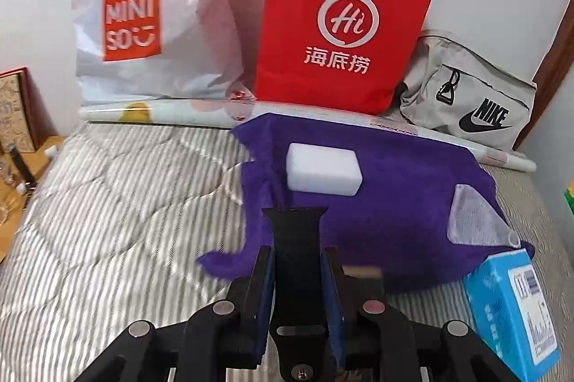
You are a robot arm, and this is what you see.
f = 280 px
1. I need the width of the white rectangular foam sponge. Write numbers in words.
two inches
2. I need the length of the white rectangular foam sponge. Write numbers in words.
three inches
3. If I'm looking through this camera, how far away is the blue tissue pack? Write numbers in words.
eight inches
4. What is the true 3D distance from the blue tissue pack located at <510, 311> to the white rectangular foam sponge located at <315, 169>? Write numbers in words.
ten inches
